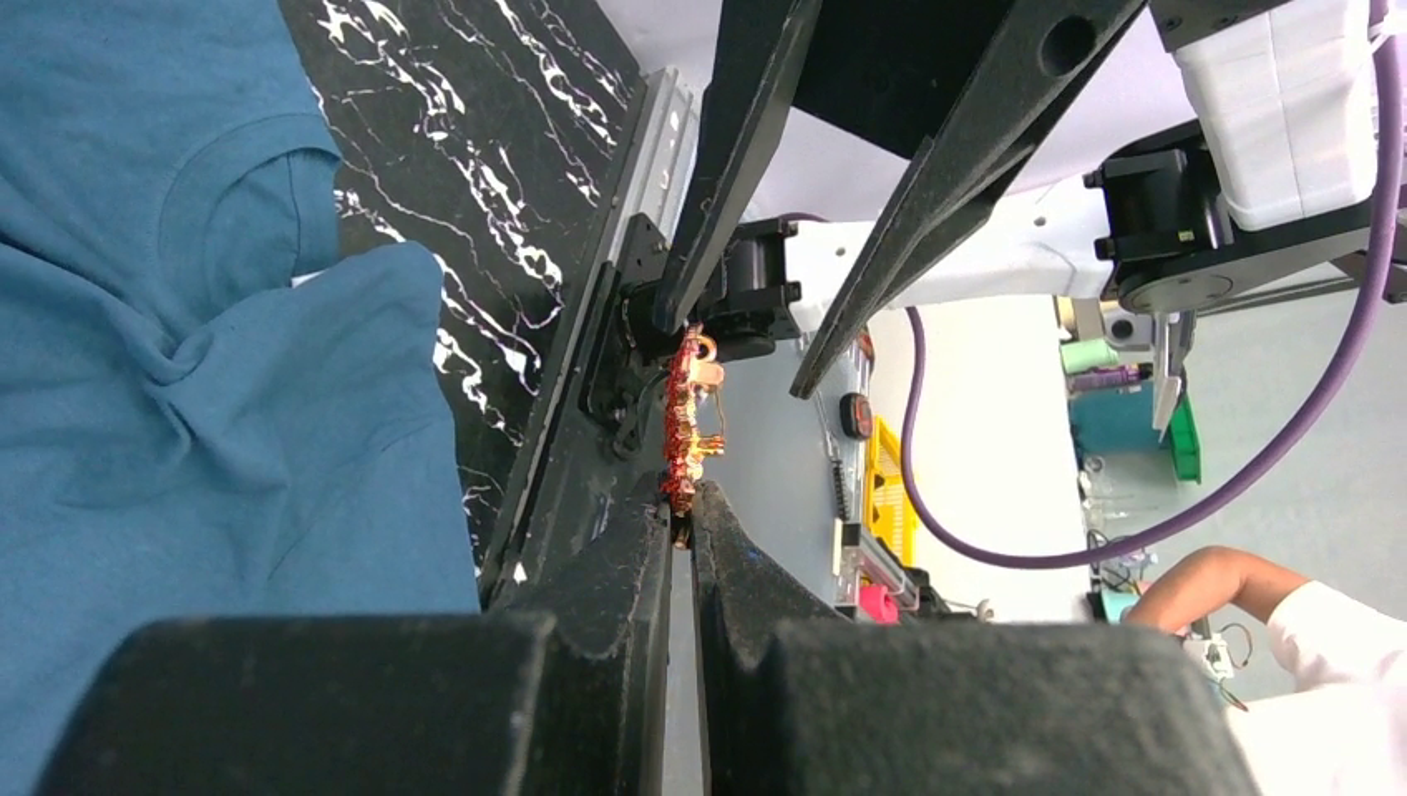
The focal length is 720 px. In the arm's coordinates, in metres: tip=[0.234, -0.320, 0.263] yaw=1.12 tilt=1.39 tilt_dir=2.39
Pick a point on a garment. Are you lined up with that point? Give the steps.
Garment: at (231, 485)
Spot straight below the gripper: (149, 560)
Gap right in the picture ≈ 0.014 m
Gap up in the picture ≈ 0.029 m
Picture right, in the arm's axes = (cos(yaw), sin(yaw)) = (cos(1.12), sin(1.12)) = (0.436, 0.900)
Picture up, in the arm's axes = (-sin(yaw), cos(yaw)) = (-0.900, 0.436)
Move = gap right * picture right + gap up * picture up = 0.014 * (0.436, 0.900) + 0.029 * (-0.900, 0.436) = (-0.020, 0.025) m
New position = tip + move = (0.234, -0.320) + (-0.020, 0.025) = (0.214, -0.295) m
Length of the move = sqrt((-0.020)^2 + 0.025^2) = 0.032 m
Lined up (within 0.02 m)? 0.032 >= 0.02, so no
